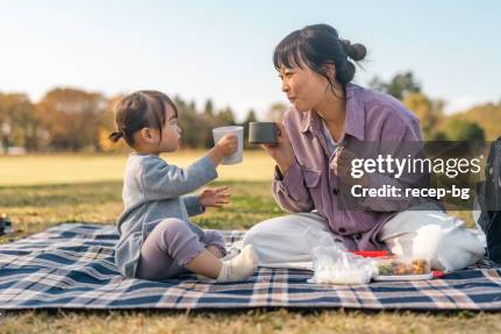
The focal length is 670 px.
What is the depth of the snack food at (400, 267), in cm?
403.1
